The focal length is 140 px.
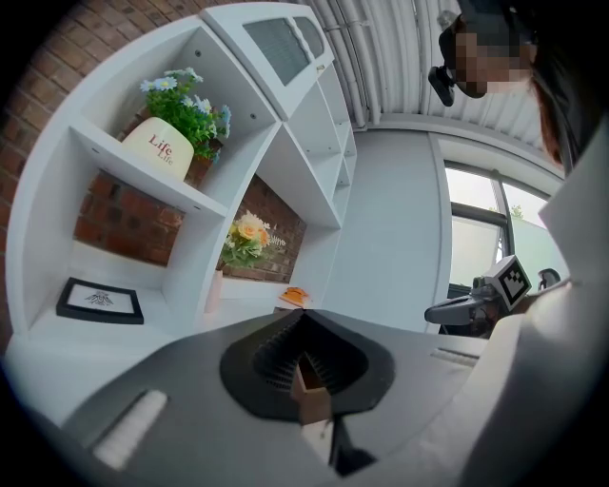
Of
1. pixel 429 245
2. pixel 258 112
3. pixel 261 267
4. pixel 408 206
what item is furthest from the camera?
pixel 408 206

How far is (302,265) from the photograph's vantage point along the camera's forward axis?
0.918 m

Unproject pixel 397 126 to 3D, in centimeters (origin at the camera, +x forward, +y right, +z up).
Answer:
(122.7, 107.2, 131.4)

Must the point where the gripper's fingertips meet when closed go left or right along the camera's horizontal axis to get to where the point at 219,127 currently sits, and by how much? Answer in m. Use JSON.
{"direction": "left", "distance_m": 0.179}

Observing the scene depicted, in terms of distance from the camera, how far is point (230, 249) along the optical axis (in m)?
0.301

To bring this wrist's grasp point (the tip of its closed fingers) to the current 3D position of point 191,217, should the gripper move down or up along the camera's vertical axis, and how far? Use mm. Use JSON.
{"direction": "up", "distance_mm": 108}

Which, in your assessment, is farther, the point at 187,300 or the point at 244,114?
the point at 244,114

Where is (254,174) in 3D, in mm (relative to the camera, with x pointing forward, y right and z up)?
(612, -232, 306)

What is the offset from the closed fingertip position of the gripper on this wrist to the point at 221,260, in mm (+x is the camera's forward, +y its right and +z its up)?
(244, -233, 0)

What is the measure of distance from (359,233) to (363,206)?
0.817 feet

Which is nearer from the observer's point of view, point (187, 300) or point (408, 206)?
point (187, 300)

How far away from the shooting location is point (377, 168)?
123.7cm

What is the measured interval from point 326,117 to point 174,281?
778mm

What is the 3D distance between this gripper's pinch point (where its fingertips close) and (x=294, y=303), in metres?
0.688

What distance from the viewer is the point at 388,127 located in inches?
50.56

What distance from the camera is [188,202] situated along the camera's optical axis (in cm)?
19.1

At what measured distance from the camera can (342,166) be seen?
30.97 inches

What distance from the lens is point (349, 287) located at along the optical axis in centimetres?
101.9

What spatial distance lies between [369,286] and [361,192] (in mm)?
819

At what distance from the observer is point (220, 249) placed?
0.219 meters

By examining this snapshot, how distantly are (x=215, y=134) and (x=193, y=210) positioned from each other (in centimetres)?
15.7

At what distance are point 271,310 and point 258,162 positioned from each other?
1.701ft

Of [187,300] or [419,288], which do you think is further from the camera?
[419,288]

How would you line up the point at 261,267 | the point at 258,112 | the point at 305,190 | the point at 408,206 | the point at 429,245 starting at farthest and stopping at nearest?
1. the point at 408,206
2. the point at 429,245
3. the point at 261,267
4. the point at 305,190
5. the point at 258,112

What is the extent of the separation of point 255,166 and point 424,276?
1.189 metres

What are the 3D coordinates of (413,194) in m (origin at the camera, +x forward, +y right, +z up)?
(1.031, 0.936, 0.395)

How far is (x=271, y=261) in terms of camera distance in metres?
0.846
